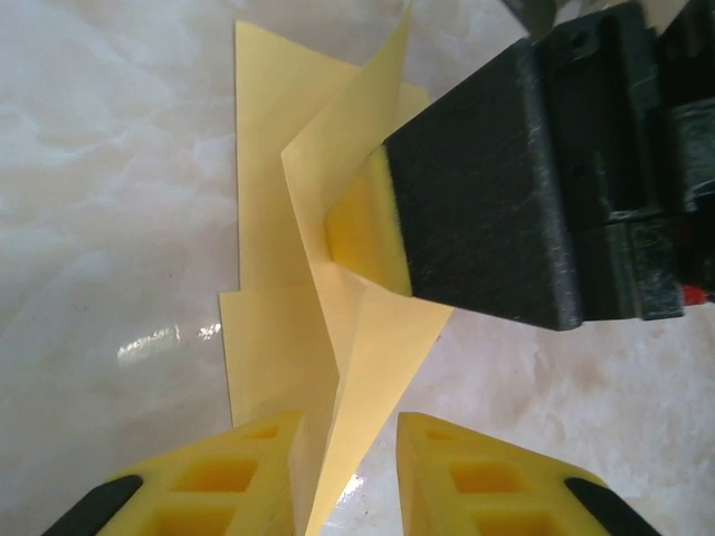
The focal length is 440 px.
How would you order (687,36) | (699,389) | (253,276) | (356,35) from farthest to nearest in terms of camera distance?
(699,389) > (356,35) > (253,276) > (687,36)

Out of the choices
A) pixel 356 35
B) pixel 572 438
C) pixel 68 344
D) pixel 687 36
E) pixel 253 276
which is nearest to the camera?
pixel 687 36

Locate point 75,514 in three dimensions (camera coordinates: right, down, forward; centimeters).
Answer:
(-3.5, 3.1, 5.5)

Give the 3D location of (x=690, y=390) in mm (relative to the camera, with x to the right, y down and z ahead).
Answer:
(237, 82, 302)

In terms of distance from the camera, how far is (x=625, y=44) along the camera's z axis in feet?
0.24

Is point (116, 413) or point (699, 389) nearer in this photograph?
point (116, 413)

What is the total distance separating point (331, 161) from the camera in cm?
16.6

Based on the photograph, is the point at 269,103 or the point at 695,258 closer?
the point at 695,258

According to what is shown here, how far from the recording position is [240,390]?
5.26 inches

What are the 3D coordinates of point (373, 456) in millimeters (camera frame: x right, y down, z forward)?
(8, 65, 155)

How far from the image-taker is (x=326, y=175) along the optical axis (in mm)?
163

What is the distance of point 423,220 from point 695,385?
330mm

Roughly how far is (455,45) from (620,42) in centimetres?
16.8

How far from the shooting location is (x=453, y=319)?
0.616 ft

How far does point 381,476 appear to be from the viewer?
0.509 ft

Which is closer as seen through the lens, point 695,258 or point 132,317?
point 695,258

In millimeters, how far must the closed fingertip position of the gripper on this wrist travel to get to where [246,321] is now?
59

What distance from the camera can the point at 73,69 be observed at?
124 mm

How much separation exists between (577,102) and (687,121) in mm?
18

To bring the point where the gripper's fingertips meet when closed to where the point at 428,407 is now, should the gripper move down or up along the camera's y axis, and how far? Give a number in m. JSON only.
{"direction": "down", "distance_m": 0.019}

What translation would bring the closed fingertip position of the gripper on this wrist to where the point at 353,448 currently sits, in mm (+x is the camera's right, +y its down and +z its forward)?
(0, 27, 57)

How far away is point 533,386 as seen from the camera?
20.9 cm

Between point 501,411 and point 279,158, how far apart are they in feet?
0.47

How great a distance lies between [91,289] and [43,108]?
0.167 feet

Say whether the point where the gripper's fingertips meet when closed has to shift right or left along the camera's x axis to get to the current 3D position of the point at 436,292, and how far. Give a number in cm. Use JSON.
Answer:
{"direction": "right", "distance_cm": 1.7}

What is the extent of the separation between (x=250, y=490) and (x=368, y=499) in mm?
104

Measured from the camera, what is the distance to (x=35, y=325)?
0.11 metres
